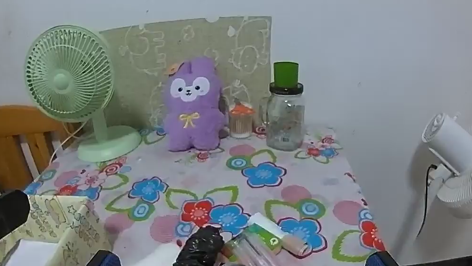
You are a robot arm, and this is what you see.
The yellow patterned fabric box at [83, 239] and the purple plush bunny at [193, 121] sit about 37.4 cm from each other.
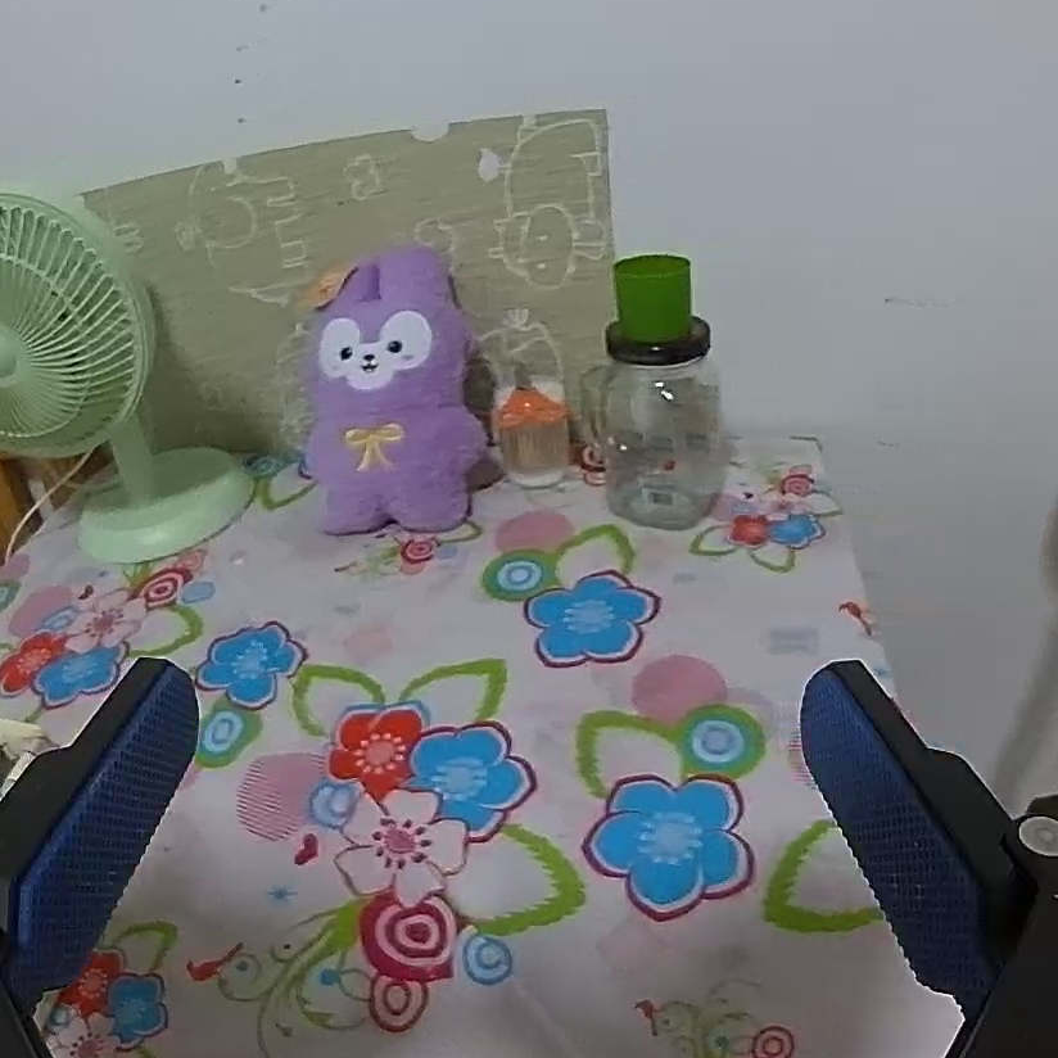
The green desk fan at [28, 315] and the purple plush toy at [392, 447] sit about 28.2 cm from each other.
